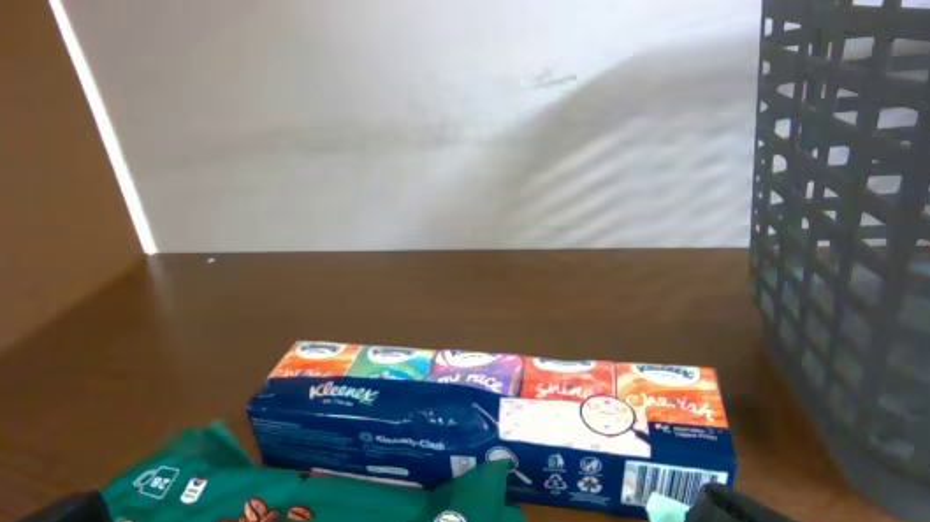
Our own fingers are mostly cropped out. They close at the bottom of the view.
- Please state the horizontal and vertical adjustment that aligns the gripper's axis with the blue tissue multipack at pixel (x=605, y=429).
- 9.9 centimeters to the right / 10.4 centimeters down.
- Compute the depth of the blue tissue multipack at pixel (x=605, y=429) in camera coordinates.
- 28.6 centimeters.
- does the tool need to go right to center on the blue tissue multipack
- Yep.
